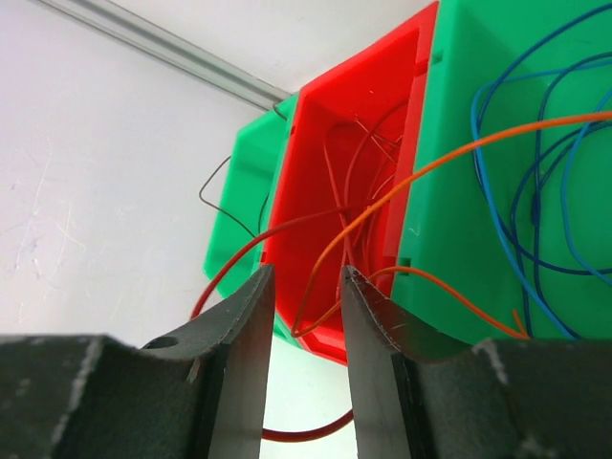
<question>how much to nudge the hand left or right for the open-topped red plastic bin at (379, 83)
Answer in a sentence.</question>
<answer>Relative to the jaws, the side-to-side position of the open-topped red plastic bin is 0.043 meters to the right.</answer>
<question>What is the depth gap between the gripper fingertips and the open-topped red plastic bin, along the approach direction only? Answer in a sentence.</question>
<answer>The approach-axis offset between the TCP and the open-topped red plastic bin is 0.131 meters.</answer>
